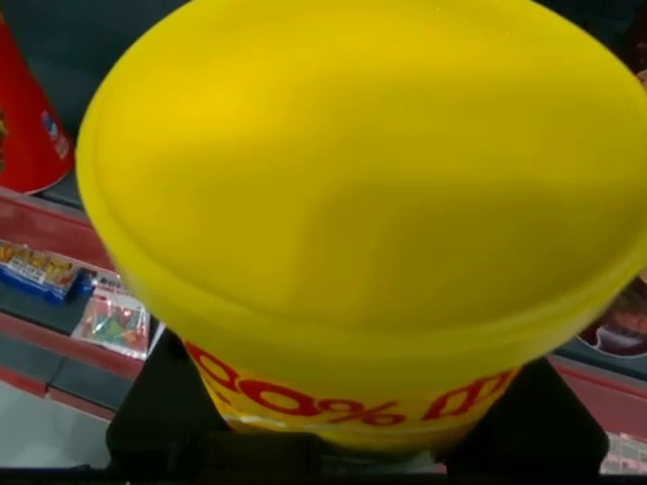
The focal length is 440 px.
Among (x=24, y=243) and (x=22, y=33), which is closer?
(x=24, y=243)

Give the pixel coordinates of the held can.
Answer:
[376, 202]

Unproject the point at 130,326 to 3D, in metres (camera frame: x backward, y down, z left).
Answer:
(-0.666, 0.132, 0.302)

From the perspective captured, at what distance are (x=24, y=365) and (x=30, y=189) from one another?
37.06 inches

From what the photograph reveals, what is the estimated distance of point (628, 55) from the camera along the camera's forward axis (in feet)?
0.948

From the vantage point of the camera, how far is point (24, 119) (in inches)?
10.54

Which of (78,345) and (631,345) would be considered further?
(78,345)

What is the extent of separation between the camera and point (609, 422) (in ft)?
0.934

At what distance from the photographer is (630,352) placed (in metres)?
0.262

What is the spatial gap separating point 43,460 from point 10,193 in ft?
3.223

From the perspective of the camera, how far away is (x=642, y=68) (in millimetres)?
284

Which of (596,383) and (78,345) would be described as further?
(78,345)

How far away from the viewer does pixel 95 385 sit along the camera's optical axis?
1.009 m

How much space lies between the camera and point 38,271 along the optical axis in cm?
68.7

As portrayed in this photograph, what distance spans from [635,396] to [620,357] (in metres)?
0.024

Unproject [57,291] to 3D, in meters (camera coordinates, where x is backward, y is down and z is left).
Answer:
(-0.677, 0.079, 0.427)

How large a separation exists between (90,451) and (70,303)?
52.3cm

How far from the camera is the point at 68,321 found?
676 millimetres
